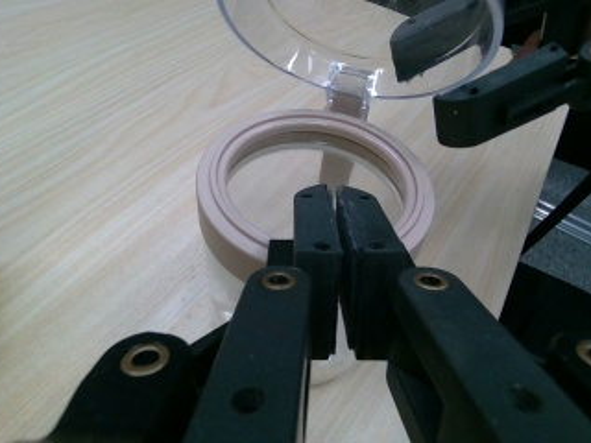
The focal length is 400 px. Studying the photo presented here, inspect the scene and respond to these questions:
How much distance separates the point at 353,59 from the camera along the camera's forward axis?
15.9 cm

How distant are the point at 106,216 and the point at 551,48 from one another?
227 mm

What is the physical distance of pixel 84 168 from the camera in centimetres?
26.0

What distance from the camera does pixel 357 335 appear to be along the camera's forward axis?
0.08m

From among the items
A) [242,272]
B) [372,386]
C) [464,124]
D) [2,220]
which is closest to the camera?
[242,272]

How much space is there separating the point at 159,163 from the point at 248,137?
14.5cm

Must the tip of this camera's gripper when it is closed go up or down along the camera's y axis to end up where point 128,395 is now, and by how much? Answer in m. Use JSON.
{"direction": "down", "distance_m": 0.020}

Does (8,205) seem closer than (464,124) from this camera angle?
No

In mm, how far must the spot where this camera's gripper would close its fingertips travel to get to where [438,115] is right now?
58

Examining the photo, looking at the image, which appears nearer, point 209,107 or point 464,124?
point 464,124

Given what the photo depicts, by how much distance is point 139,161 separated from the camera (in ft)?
0.88

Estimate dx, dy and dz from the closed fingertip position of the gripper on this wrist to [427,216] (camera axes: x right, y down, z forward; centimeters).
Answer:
(2.8, -0.4, 0.9)

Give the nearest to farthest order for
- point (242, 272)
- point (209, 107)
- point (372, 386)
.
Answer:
point (242, 272) < point (372, 386) < point (209, 107)

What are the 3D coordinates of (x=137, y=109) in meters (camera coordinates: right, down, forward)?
(-0.119, -0.085, 0.306)

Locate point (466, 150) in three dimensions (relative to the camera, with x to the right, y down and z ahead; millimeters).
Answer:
(133, -55, 308)

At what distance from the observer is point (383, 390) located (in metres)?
0.18

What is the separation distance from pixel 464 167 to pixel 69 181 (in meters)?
0.27

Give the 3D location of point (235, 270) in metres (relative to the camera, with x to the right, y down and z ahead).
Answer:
(-0.017, 0.014, 0.112)

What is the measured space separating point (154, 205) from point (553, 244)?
3.849 feet

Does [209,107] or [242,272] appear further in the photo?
[209,107]

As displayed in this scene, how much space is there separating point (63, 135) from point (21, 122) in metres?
0.03

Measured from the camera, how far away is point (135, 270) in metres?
0.21

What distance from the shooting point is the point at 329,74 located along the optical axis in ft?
0.51

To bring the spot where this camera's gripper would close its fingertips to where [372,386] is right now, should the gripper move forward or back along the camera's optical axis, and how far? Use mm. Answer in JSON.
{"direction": "forward", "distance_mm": 73}

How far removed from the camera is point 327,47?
16.1cm

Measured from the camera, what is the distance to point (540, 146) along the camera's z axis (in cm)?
32.1

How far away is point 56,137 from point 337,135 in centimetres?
21.9
